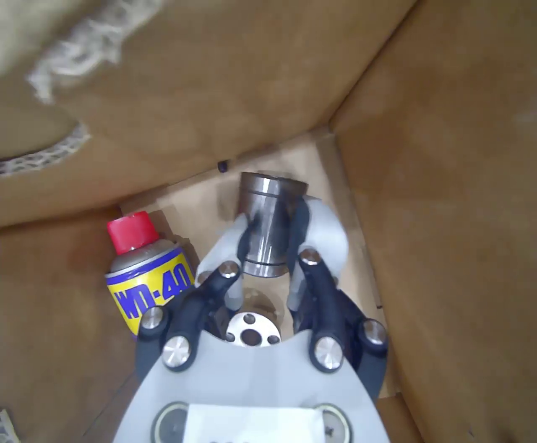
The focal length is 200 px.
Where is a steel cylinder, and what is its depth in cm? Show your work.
Position in the image: (267, 199)
Edge pixels: (255, 275), (275, 176)
Span in pixels = √((275 − 255)² + (275 − 176)²) = 101 px
Actual span ≈ 6.8 cm
Distance = focal length × actual span / span in pixels = 200 × 6.8 / 101 = 13.5 cm
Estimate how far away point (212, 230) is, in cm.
19.2
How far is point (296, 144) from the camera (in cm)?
16.7
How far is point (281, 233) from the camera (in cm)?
13.7
